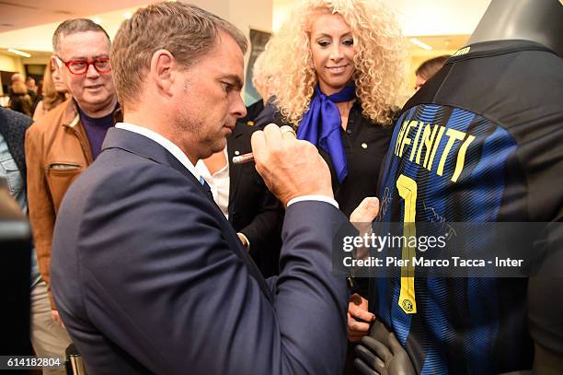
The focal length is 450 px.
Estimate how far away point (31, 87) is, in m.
6.137
